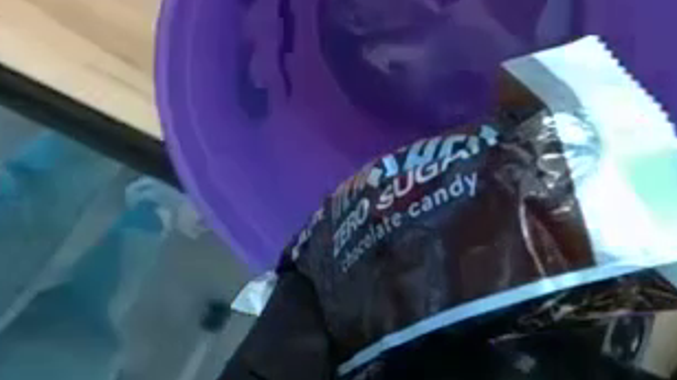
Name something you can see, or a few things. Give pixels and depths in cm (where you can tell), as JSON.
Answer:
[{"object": "purple basket", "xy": [242, 9]}, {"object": "dark brown candy bar", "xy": [515, 218], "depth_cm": 7.9}]

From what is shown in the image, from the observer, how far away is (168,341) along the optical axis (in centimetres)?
158.2

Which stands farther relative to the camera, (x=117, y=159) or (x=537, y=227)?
(x=117, y=159)

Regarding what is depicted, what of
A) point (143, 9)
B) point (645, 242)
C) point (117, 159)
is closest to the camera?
point (645, 242)

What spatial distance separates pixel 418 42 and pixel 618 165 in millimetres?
197

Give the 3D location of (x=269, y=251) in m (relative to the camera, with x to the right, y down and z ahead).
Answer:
(-0.022, 0.019, 0.222)

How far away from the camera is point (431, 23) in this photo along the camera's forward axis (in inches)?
10.46

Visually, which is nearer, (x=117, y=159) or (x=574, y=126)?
(x=574, y=126)

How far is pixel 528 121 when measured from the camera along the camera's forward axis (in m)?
0.084

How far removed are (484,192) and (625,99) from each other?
20mm

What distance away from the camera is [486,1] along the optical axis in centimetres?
25.9

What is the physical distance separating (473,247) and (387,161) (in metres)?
0.018

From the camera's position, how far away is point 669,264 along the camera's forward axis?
75 millimetres

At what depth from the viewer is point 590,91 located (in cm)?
8.5

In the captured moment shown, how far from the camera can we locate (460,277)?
79 millimetres

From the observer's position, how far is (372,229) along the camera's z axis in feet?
0.291

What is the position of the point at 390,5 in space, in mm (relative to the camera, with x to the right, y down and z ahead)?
(19, -68, 264)

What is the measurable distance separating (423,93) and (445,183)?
19.4 centimetres
